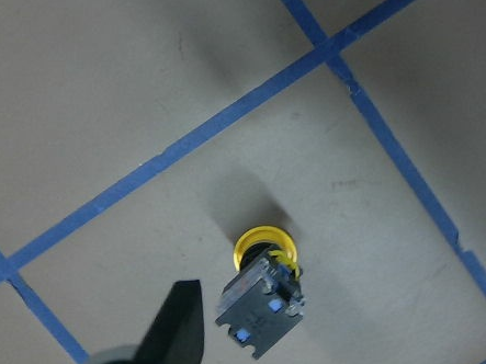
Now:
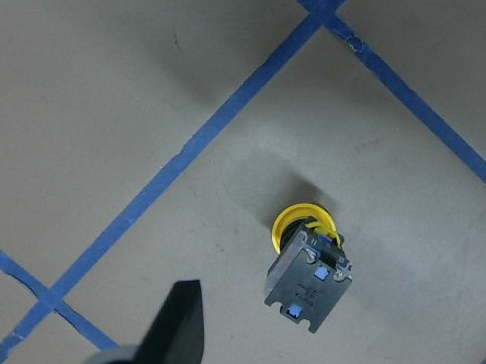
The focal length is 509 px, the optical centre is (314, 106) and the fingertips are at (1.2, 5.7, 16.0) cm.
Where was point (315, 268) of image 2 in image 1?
[270, 299]
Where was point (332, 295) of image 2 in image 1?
[281, 328]
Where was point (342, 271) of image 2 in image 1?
[295, 306]
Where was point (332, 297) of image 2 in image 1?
[281, 330]
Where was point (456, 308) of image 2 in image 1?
[396, 354]
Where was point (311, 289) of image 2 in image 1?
[261, 319]
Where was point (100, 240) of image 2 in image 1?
[66, 222]
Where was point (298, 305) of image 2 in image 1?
[247, 331]
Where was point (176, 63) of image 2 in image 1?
[175, 68]
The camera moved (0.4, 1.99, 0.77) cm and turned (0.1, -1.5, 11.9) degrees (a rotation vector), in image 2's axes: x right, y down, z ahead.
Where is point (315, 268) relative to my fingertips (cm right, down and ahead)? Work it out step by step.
Match in image 1: (270, 299)
Lens distortion: small
With the camera's turn undone = (270, 299) rotated by (-0.1, 1.5, -11.9) degrees = (324, 303)
Parallax in y = 303 - 268 = 35 px
Pixels from centre = 303 - 106 = 197 px
Depth = (focal length * move down - pixels from centre * move ahead) / parallax = (509 * 1.99 - 197 * 0.77) / 35 = (1012.91 - 151.69) / 35 = 861.22 / 35 = 24.6 cm
Right of the camera = (x - centre x) * depth / focal length = (315 - 314) * 24.6 / 509 = 0.0 cm
Down from the camera = (y - centre y) * depth / focal length = (268 - 106) * 24.6 / 509 = 7.8 cm
From the fingertips = (right, down, depth) - fingertips = (0.0, 7.8, 24.6) - (1.2, 5.7, 16.0) = (-1.2, 2.1, 8.6) cm
Between the fingers? no
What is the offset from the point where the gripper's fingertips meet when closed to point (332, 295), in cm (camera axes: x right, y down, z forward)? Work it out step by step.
Match in image 1: (281, 328)
Lens distortion: small
With the camera's turn undone = (281, 328) rotated by (-0.1, 1.5, -11.9) degrees = (341, 330)
Parallax in y = 330 - 295 = 35 px
Pixels from centre = 330 - 106 = 224 px
Depth = (focal length * move down - pixels from centre * move ahead) / parallax = (509 * 1.99 - 224 * 0.77) / 35 = (1012.91 - 172.48) / 35 = 840.43 / 35 = 24.0 cm
Right of the camera = (x - centre x) * depth / focal length = (332 - 314) * 24.0 / 509 = 0.8 cm
Down from the camera = (y - centre y) * depth / focal length = (295 - 106) * 24.0 / 509 = 8.9 cm
From the fingertips = (right, down, depth) - fingertips = (0.8, 8.9, 24.0) - (1.2, 5.7, 16.0) = (-0.4, 3.2, 8.0) cm
Between the fingers? no
